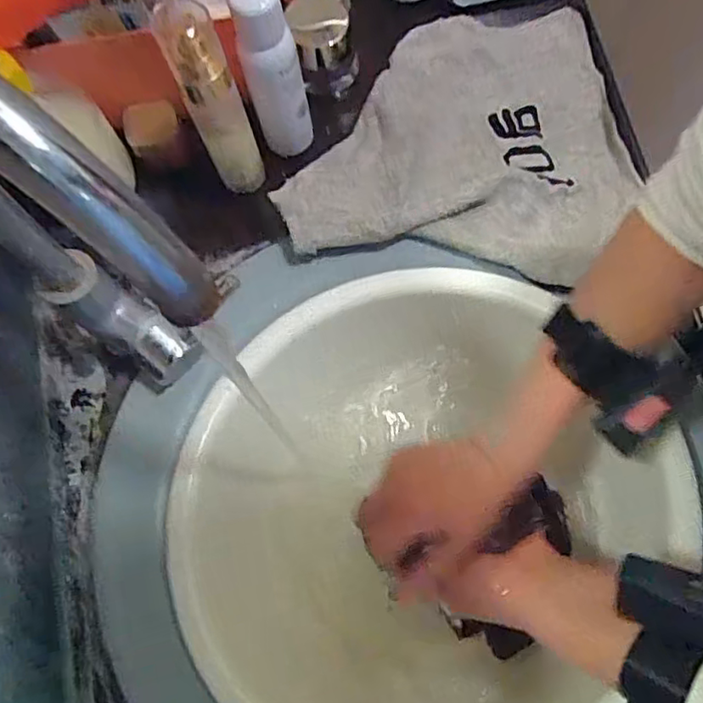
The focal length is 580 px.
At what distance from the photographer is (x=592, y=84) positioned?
1.845ft

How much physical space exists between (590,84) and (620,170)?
10.1 cm

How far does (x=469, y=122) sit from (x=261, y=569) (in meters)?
0.430

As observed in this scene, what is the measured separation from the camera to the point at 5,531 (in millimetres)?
406

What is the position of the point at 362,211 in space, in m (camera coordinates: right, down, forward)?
(0.011, -0.111, 0.492)

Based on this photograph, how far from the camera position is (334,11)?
57.8cm

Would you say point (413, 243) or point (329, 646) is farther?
point (413, 243)

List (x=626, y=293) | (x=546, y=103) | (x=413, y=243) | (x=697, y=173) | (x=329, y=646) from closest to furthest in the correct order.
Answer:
(x=697, y=173) < (x=626, y=293) < (x=329, y=646) < (x=413, y=243) < (x=546, y=103)

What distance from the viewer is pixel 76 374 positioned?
19.97 inches

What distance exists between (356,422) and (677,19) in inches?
24.73

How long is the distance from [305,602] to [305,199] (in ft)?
1.079

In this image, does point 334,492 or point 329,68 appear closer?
point 334,492

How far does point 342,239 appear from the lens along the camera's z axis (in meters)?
0.495

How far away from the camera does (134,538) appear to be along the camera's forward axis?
0.447 meters

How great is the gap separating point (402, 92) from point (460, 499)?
373 millimetres

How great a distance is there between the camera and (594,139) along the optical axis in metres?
0.539

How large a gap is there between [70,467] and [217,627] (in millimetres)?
176

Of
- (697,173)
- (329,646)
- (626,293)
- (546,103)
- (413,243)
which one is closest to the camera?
(697,173)

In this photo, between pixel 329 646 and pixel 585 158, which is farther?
pixel 585 158

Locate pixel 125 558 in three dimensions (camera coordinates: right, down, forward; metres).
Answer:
(-0.168, 0.156, 0.442)

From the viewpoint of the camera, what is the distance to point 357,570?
0.502m

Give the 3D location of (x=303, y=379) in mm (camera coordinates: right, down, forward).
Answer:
(-43, 28, 546)

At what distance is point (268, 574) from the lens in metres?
0.463
